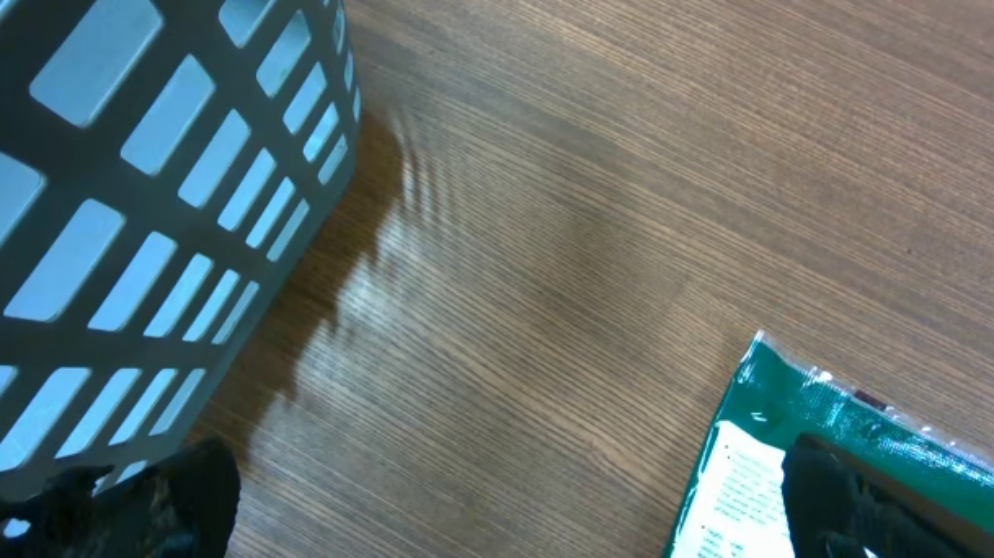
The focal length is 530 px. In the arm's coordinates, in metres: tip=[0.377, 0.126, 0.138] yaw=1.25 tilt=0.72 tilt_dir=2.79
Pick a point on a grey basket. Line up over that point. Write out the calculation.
Grey basket: at (177, 90)
Going straight down, the gripper lands at: (501, 438)
Offset right in the picture ≈ -0.075 m
Offset up in the picture ≈ 0.076 m
Picture right, in the arm's axes = (cos(yaw), sin(yaw)) = (cos(1.25), sin(1.25)) = (0.315, 0.949)
Picture up, in the arm's axes = (-sin(yaw), cos(yaw)) = (-0.949, 0.315)
Move = offset right * picture right + offset up * picture up = -0.075 * (0.315, 0.949) + 0.076 * (-0.949, 0.315) = (-0.096, -0.047) m
New position = tip + move = (0.377, 0.126) + (-0.096, -0.047) = (0.281, 0.079) m
Distance to move = sqrt((-0.096)^2 + (-0.047)^2) = 0.107 m
Lined up to begin with (within 0.02 m)? 0.107 >= 0.02, so no
